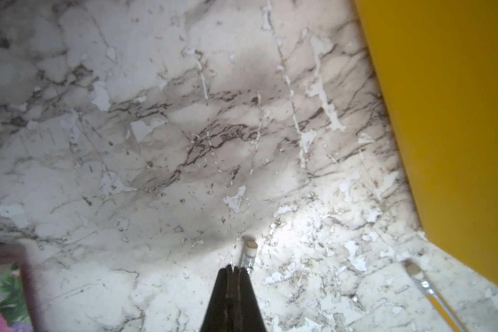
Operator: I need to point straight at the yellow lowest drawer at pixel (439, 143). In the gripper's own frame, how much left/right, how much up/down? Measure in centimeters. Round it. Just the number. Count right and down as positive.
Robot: [8, -6]
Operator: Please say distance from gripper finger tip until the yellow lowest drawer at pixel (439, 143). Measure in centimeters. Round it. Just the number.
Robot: 10
